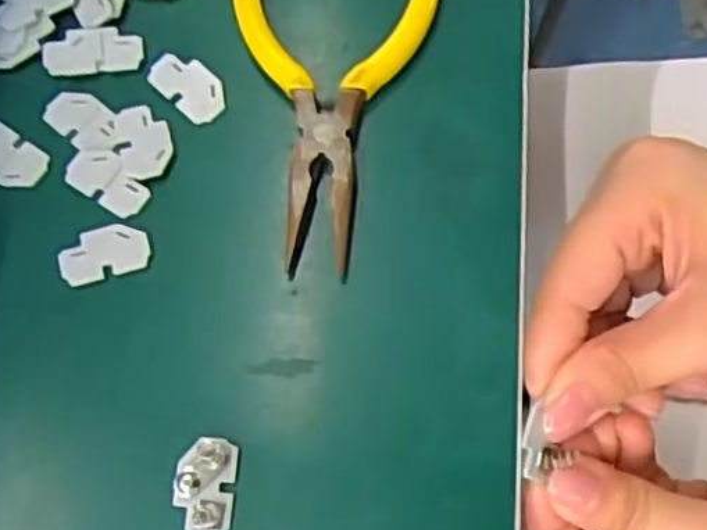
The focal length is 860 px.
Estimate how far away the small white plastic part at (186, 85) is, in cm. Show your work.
Opposite edges: (158, 59), (221, 114)
Real size ≈ 2.7 cm
Size in pixels = sqrt((221 - 158)^2 + (114 - 59)^2) = 84 px
Depth = focal length * real size / size in pixels = 860 * 2.7 / 84 = 27.6 cm
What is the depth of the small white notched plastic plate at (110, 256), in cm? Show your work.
Opposite edges: (57, 266), (149, 241)
Real size ≈ 2.9 cm
Size in pixels = sqrt((149 - 57)^2 + (266 - 241)^2) = 95 px
Depth = focal length * real size / size in pixels = 860 * 2.9 / 95 = 26.3 cm
